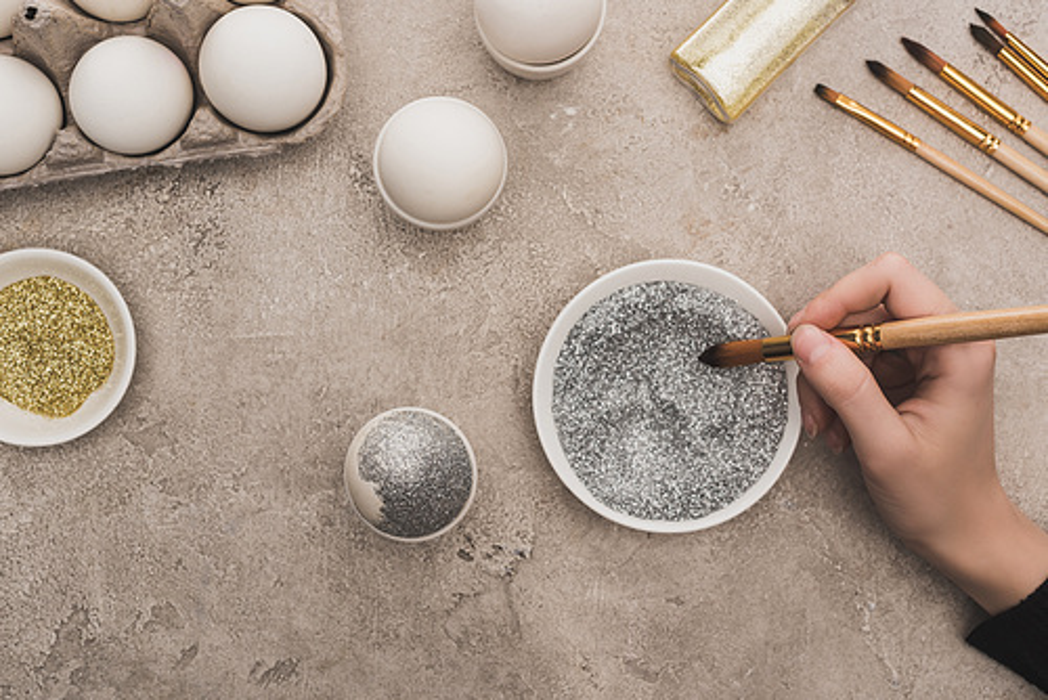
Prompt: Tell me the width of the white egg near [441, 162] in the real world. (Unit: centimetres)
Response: Approx. 4.4 cm.

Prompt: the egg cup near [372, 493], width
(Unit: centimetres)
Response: Approx. 4.5 cm.

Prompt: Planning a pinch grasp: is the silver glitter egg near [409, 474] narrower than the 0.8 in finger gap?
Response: No.

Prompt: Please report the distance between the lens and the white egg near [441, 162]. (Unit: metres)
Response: Approx. 0.353 m.

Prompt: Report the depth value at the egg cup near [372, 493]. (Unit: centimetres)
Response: Approx. 35.9 cm.

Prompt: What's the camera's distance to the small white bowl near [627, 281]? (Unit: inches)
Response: Approx. 14.9 in.

